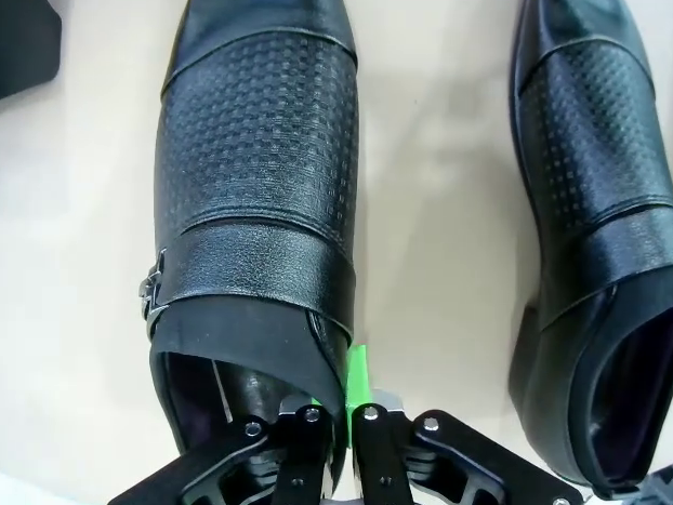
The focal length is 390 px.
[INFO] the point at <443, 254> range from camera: 7.7 inches
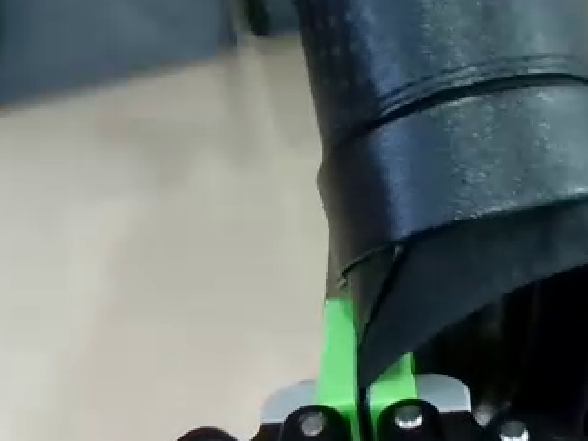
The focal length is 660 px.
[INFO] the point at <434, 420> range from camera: 4.3 inches
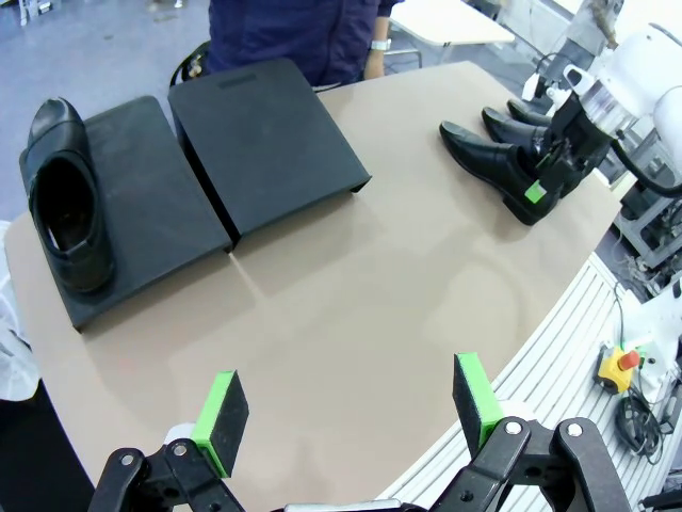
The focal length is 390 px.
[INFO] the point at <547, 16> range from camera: 114.0 inches
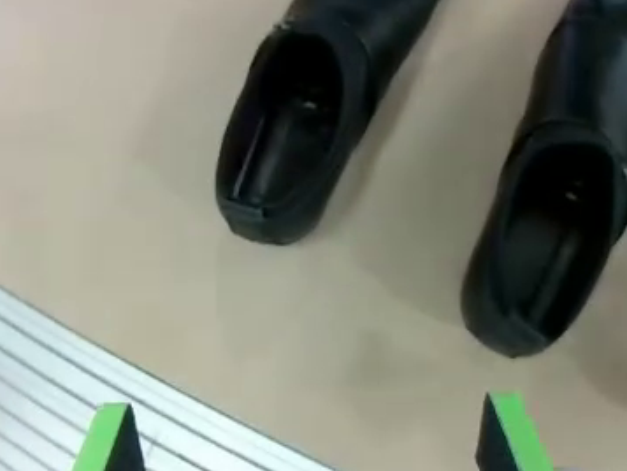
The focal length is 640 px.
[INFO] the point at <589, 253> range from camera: 13.3 inches
